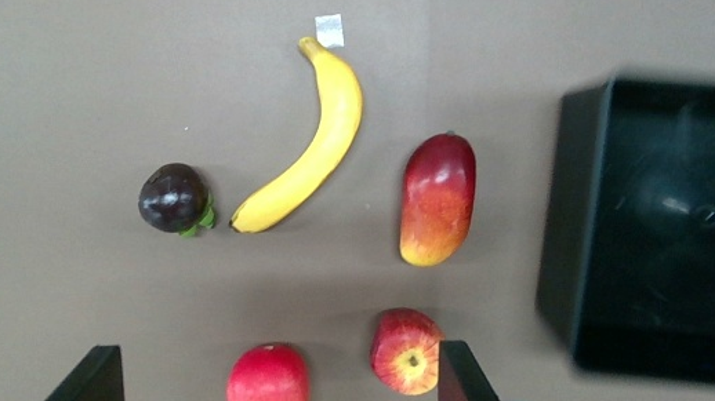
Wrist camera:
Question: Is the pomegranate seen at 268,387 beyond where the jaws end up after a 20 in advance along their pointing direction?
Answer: No

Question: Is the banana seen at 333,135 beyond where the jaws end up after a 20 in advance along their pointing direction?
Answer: No

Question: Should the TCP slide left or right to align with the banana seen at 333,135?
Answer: Right

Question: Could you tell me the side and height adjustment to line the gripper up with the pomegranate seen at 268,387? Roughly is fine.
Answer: Left: 1 in, then down: 7 in

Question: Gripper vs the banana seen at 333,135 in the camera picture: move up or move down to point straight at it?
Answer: Up

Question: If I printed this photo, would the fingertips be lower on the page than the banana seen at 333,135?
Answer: Yes

